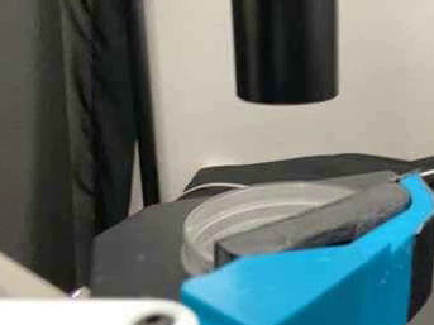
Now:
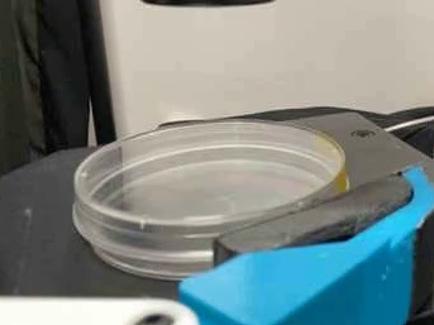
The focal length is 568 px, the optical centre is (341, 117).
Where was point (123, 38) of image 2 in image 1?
[167, 90]
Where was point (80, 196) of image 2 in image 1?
[192, 247]
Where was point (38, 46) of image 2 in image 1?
[92, 97]
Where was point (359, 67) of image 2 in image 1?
[386, 116]
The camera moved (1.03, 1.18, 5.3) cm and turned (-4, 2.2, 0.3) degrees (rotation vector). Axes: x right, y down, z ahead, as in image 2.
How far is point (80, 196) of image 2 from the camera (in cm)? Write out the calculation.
Match in image 1: (192, 247)
Lens distortion: small
Corrected for the turn = (192, 247) rotated by (4, -2.2, -0.3) degrees = (171, 208)
Disparity in x = 171 - 80 = 91 px
Pixels from centre = 171 - 341 = -170 px
Depth = (focal length * move right - pixels from centre * move ahead) / disparity = (568 * 1.03 - (-170) * 5.3) / 91 = (585.04 - (-901)) / 91 = 1486.04 / 91 = 16.3 cm
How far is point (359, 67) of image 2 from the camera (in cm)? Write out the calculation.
Match in image 1: (386, 116)
Lens distortion: small
Corrected for the turn = (386, 116) rotated by (4, -2.2, -0.3) degrees = (364, 76)
Disparity in y = 76 - 67 = 9 px, too small to triangulate
Estimated depth: about 96.7 cm
